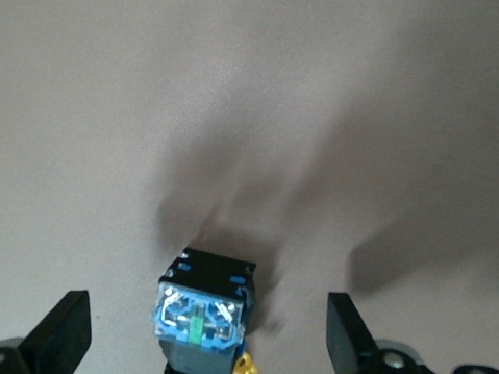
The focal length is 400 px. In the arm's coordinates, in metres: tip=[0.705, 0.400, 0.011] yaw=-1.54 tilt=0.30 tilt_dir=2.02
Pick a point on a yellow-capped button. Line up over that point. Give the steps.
Yellow-capped button: pixel (205, 315)
Spot straight below the gripper: (213, 301)
Offset right in the picture ≈ 0.004 m
Offset up in the picture ≈ 0.009 m (measured parallel to the ground, though from here the point appears below the landing spot)
Picture right, in the arm's axes = (cos(yaw), sin(yaw)) = (cos(-1.54), sin(-1.54)) = (0.031, -1.000)
Picture up, in the arm's axes = (-sin(yaw), cos(yaw)) = (1.000, 0.031)
Move = offset right × picture right + offset up × picture up = 0.004 × (0.031, -1.000) + 0.009 × (1.000, 0.031) = (0.009, -0.004) m
Target = tip + move = (0.705, 0.400) + (0.009, -0.004) = (0.714, 0.396) m
Distance to move = √(0.009² + (-0.004)²) = 0.010 m
Lined up before the move (within 0.02 m)? 0.010 < 0.02, so yes
